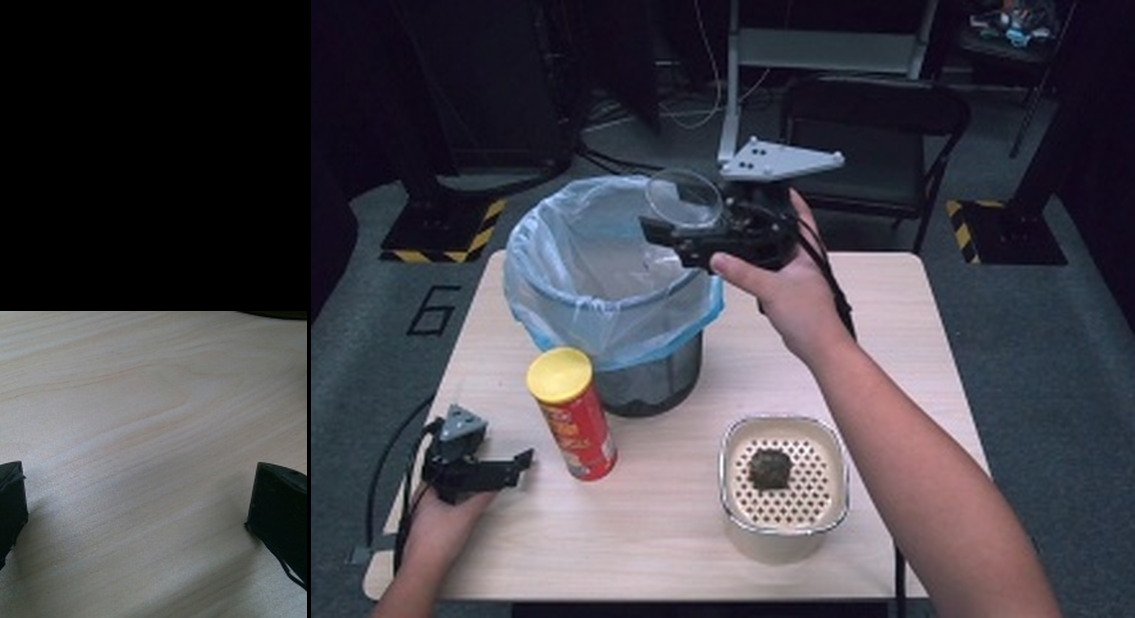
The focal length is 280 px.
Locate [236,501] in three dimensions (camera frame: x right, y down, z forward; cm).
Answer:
(3.1, 1.4, 11.2)

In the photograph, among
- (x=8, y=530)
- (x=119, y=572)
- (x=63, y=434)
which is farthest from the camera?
(x=63, y=434)

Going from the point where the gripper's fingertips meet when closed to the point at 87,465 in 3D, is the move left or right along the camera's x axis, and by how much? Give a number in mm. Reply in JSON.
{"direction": "left", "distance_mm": 21}

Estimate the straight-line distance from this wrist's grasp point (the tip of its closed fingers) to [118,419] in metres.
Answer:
0.03

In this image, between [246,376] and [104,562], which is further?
[246,376]

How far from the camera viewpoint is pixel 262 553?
0.340 ft

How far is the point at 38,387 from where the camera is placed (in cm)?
12.8

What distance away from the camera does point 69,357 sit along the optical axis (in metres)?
0.14

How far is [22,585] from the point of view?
87mm

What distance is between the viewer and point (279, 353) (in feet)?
0.51

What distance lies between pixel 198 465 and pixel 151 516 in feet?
0.10

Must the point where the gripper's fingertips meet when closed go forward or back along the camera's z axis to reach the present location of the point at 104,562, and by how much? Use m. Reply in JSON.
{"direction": "back", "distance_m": 0.019}

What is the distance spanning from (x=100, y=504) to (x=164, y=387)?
0.07m

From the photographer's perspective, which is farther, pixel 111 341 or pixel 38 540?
pixel 111 341

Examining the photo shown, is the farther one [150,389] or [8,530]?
[150,389]

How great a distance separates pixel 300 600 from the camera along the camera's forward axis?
0.10 metres

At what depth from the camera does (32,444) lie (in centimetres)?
11.3

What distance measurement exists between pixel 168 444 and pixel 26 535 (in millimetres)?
67

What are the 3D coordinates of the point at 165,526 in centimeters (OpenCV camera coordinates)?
(0.4, 2.3, 10.4)

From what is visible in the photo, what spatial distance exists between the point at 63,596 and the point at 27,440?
2.54 inches

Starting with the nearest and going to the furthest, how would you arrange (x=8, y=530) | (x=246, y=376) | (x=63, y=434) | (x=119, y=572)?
(x=8, y=530) → (x=119, y=572) → (x=63, y=434) → (x=246, y=376)

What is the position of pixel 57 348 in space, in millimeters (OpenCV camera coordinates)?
(-51, -61, 141)

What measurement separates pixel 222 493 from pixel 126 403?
5.8 centimetres

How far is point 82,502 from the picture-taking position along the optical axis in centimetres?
10.4

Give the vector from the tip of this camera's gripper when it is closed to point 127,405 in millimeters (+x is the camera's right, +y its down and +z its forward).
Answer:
(-6, -35, 15)

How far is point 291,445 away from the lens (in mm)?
127

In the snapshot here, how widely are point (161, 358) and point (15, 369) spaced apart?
7.4 centimetres
